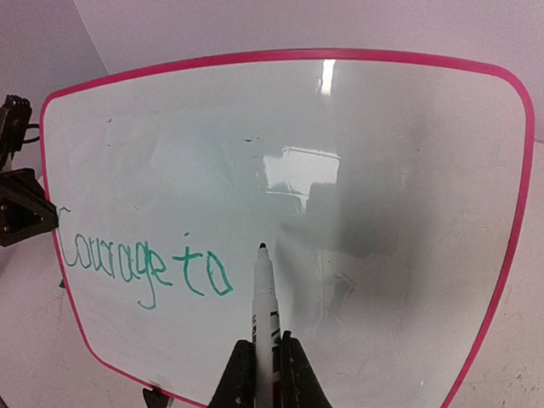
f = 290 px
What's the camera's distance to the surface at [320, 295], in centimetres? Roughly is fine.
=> 16
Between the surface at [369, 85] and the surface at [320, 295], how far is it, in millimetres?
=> 115
